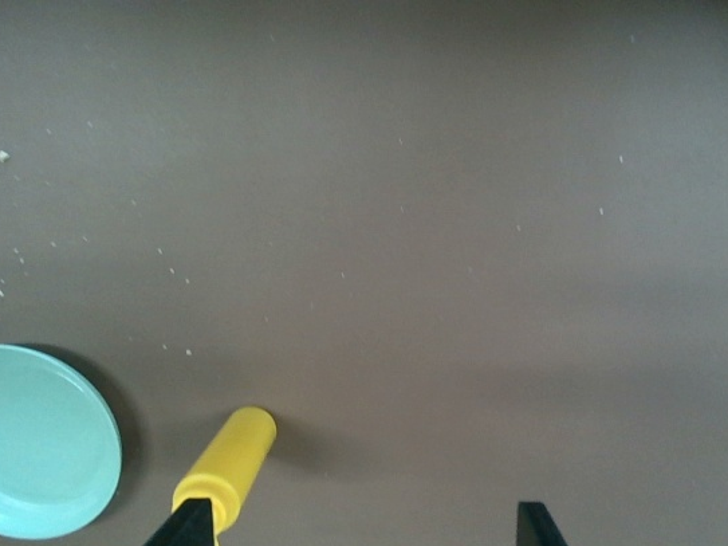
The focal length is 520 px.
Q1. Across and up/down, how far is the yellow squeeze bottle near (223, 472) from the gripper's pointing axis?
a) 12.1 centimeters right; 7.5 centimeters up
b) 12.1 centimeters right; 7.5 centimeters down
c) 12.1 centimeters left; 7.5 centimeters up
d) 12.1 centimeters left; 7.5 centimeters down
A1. d

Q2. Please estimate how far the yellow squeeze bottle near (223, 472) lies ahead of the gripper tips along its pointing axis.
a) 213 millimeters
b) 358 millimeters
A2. a

